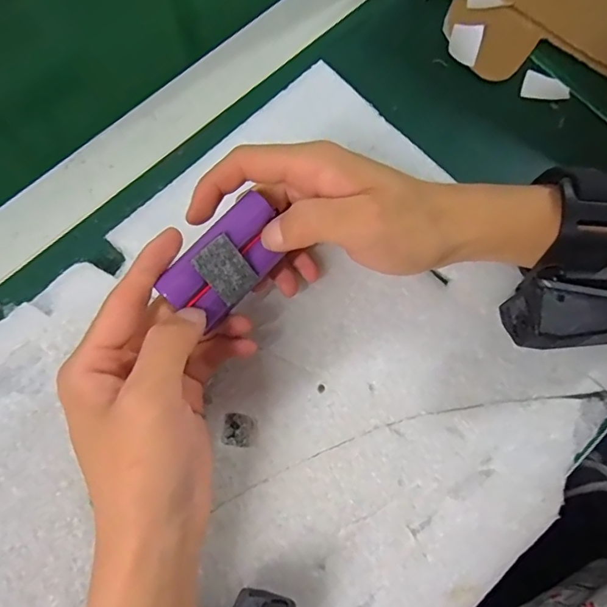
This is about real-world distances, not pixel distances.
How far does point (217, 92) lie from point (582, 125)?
241mm

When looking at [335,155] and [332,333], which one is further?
[332,333]

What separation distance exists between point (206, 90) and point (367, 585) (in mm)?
303

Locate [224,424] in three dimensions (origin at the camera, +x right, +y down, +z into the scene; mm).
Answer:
(-44, 67, 269)

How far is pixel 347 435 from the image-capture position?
0.263 meters

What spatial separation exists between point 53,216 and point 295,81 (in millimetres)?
174

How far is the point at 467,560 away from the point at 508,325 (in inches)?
4.76

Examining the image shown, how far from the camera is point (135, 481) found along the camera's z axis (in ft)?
0.597

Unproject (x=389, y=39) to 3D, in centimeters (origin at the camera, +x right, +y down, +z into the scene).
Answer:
(5.8, -17.9, 33.1)

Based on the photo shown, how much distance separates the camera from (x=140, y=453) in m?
0.182

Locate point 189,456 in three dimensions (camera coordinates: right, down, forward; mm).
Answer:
(-45, 60, 192)

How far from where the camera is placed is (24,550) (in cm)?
24.5

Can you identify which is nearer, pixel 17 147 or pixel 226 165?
pixel 226 165

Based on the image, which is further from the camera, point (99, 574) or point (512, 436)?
point (512, 436)

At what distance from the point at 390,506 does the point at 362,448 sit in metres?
0.032

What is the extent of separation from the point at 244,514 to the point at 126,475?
0.298ft

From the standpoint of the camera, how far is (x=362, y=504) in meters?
0.251

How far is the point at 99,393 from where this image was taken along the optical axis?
200 millimetres

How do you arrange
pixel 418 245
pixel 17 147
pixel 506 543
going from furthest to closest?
1. pixel 17 147
2. pixel 506 543
3. pixel 418 245

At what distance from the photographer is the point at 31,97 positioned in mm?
802

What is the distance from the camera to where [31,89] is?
795mm

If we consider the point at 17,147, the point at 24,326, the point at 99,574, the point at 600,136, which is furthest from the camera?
the point at 17,147

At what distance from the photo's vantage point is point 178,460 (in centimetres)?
18.8
